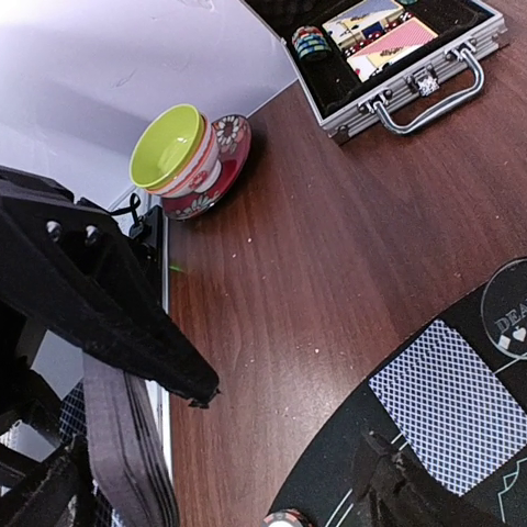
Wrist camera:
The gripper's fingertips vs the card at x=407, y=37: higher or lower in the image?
lower
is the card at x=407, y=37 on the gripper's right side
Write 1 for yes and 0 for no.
1
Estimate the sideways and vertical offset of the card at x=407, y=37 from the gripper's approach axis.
179 millimeters to the right, 170 millimeters up
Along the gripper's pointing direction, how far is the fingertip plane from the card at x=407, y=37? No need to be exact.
around 283 millimeters
